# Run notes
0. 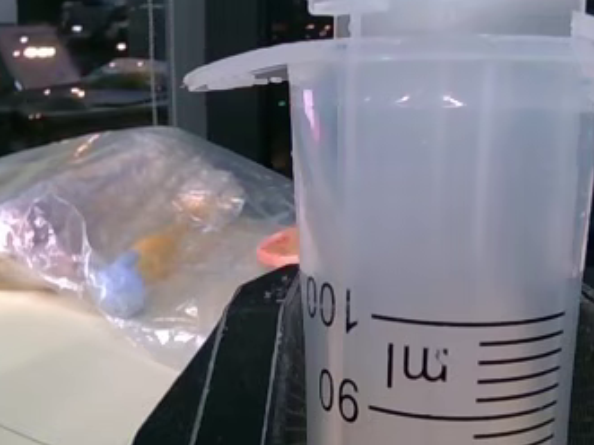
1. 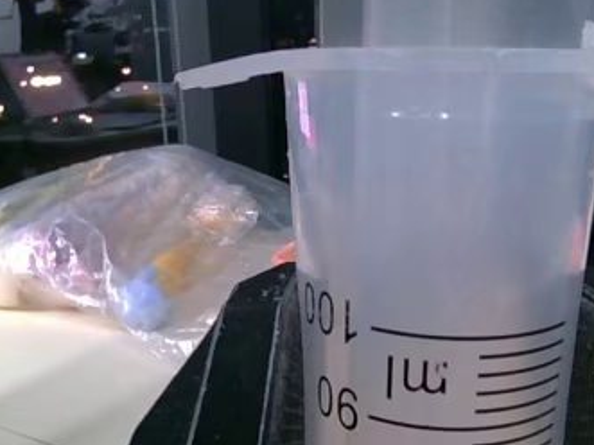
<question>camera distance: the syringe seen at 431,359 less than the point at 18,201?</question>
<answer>Yep</answer>
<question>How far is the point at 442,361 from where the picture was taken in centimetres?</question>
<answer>7.2 centimeters</answer>
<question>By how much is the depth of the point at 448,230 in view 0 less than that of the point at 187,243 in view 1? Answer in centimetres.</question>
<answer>48.5 centimeters</answer>
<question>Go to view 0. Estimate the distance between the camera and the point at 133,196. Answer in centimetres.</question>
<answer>57.0 centimeters</answer>
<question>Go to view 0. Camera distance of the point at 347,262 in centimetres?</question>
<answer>7.5 centimeters</answer>
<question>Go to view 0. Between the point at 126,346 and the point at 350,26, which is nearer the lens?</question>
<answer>The point at 350,26</answer>
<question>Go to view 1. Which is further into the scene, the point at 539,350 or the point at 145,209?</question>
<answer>The point at 145,209</answer>
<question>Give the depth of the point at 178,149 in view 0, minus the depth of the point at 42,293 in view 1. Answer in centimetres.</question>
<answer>8.6 centimeters</answer>
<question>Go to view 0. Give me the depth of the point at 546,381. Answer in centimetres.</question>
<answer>7.5 centimeters</answer>
